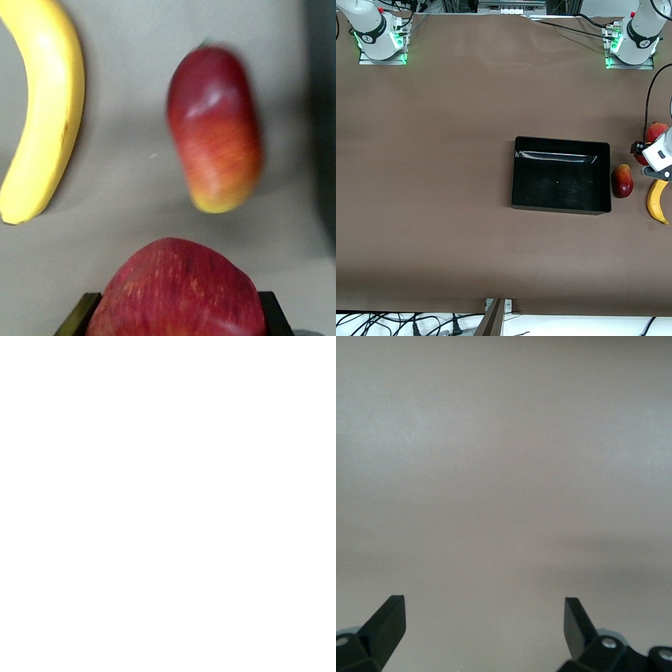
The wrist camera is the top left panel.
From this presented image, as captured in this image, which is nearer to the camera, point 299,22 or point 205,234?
point 299,22

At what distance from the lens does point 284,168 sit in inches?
11.74

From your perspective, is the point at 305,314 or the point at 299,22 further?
the point at 305,314

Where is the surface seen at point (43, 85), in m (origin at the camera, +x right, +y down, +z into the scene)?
(-0.085, -0.057, 0.260)

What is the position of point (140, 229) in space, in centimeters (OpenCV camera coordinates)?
(-2.3, 5.5, 32.7)

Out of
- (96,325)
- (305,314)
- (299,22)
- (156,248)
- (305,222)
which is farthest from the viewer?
(305,314)

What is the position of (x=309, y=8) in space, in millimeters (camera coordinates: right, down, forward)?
(99, -112, 249)

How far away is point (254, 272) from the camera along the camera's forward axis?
0.331 meters

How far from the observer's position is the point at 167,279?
130mm

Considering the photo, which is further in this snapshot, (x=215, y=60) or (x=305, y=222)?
(x=305, y=222)

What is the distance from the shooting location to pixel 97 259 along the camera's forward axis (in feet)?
1.116

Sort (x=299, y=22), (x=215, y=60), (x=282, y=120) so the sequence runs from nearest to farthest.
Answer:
(x=215, y=60), (x=299, y=22), (x=282, y=120)

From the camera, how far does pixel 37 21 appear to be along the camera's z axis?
9.89 inches

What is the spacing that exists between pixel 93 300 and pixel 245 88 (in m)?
0.161

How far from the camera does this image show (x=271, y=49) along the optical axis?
0.270 m

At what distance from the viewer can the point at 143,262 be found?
0.467 feet

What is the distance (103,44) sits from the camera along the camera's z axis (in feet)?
0.922

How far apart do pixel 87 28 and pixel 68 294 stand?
0.238 metres

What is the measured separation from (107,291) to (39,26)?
0.621 ft

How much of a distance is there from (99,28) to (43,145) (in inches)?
3.79

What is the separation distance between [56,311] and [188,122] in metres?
0.239

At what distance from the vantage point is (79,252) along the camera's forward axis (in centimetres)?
34.0

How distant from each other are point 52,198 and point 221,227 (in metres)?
0.147
